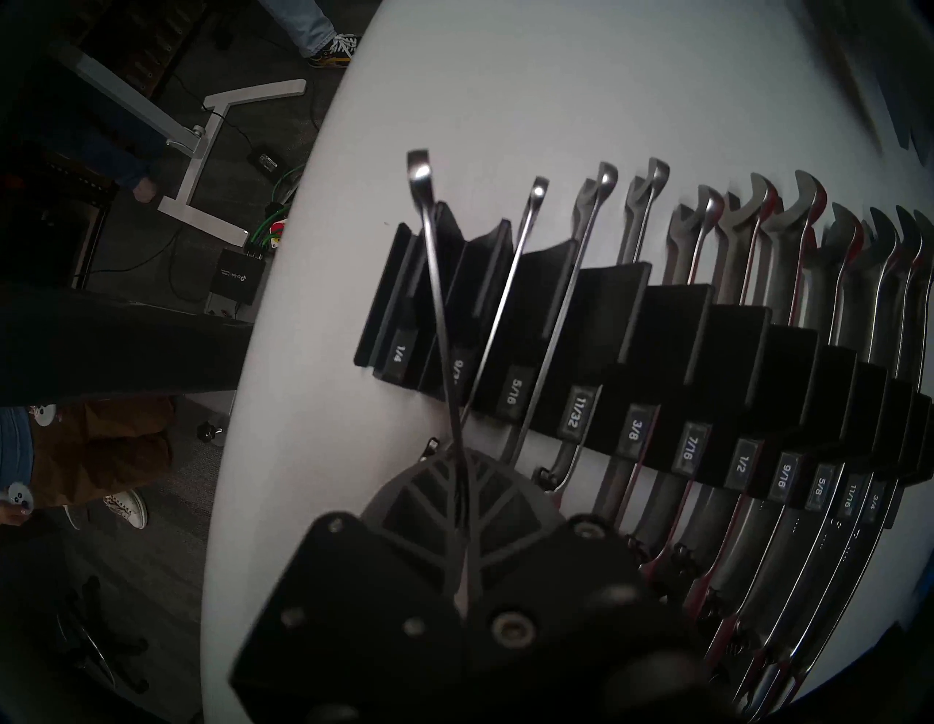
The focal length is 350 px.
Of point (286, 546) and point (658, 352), point (286, 546) is lower.
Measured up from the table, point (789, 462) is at 1 inch.
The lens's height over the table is 5 inches.
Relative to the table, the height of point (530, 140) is 0 inches.
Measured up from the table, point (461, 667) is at 3 inches.
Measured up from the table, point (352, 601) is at 3 inches.
